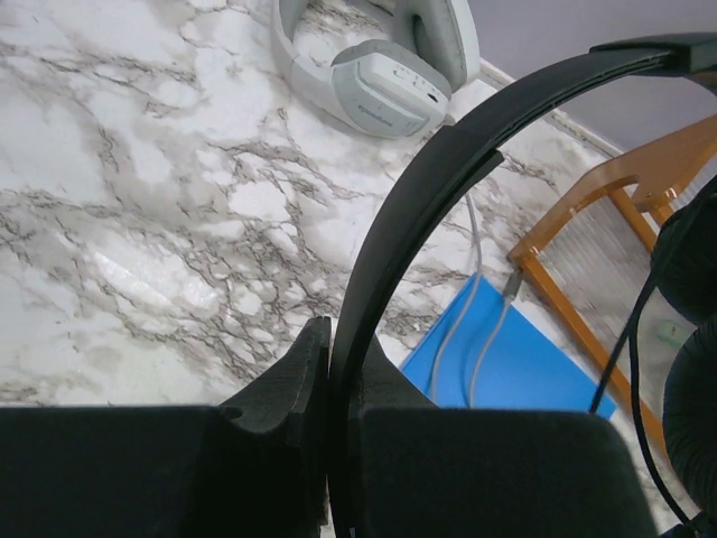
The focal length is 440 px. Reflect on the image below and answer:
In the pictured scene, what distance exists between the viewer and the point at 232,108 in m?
0.427

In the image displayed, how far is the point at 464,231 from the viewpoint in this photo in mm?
493

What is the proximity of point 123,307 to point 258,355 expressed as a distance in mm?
122

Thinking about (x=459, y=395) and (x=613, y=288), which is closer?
(x=459, y=395)

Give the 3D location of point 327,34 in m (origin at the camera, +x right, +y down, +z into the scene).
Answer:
(-0.037, -0.259, 0.470)

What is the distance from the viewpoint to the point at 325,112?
0.457m

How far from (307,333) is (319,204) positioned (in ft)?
1.076

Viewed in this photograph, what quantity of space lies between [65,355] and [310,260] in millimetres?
223

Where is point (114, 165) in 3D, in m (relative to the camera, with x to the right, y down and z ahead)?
(-0.220, -0.097, 0.387)

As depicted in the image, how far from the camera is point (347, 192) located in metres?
0.454

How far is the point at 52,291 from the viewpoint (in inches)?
14.16

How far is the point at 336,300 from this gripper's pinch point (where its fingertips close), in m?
0.287

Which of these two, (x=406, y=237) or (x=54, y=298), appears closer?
(x=406, y=237)

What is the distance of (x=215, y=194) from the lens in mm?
411

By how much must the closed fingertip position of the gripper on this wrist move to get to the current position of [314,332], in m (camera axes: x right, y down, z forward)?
(-0.007, -0.002, -0.023)

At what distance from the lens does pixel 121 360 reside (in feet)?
1.213

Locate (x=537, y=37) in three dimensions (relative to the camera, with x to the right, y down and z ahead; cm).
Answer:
(19.3, -26.2, 48.1)

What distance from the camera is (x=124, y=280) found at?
378 millimetres

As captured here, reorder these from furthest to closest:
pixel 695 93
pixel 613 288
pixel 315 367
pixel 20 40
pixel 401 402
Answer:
pixel 613 288 > pixel 695 93 > pixel 20 40 > pixel 315 367 > pixel 401 402

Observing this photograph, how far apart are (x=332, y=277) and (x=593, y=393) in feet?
1.071

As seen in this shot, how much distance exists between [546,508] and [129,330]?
40.7 centimetres

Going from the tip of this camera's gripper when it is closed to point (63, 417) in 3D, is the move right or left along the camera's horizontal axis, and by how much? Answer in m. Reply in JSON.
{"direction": "left", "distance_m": 0.016}

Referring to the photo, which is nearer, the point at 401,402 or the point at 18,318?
the point at 401,402

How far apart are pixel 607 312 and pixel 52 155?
24.17 inches

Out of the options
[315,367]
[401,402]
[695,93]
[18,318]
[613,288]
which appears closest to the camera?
[401,402]

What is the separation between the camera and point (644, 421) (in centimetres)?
51.4

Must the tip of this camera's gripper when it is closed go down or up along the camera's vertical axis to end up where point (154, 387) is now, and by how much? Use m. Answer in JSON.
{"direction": "down", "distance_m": 0.078}
